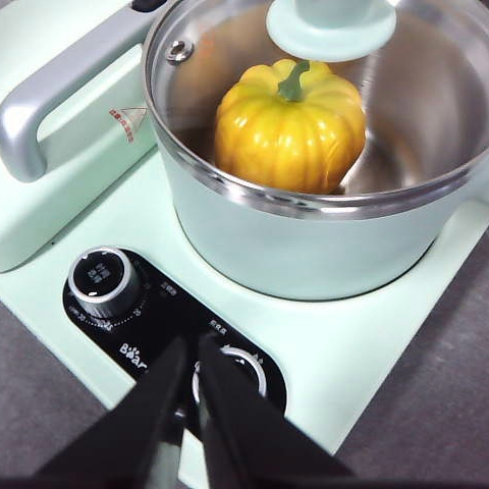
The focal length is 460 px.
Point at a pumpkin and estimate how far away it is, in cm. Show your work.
Position in the image: (290, 121)
Endpoints: (216, 116), (365, 134)
Size in the image = sqrt((365 - 216)^2 + (134 - 116)^2) = 150 px
True size ≈ 7.7 cm
Distance = focal length * true size / size in the image = 460 * 7.7 / 150 = 23.6 cm
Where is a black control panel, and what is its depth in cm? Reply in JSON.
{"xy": [161, 326], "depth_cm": 23.8}
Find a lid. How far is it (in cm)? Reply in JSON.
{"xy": [331, 33], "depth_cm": 18.0}
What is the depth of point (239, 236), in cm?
20.4
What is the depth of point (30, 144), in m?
0.241
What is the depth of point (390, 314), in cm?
23.0
